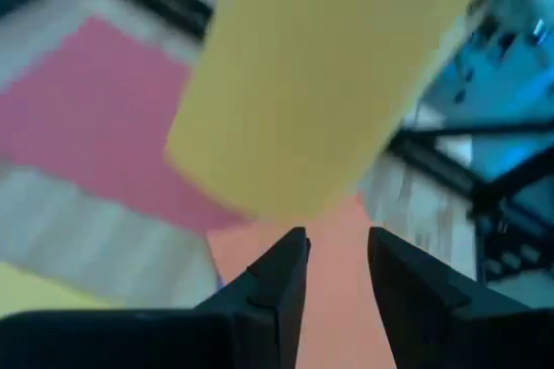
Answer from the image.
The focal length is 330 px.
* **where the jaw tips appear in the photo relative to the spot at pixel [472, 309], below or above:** Above
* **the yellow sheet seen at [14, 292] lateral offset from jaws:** Left: 254 mm
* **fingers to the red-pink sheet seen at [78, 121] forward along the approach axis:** 273 mm
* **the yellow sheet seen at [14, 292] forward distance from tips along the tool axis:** 128 mm
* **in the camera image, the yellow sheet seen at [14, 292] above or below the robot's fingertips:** Below
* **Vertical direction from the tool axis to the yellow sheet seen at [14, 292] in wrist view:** Down
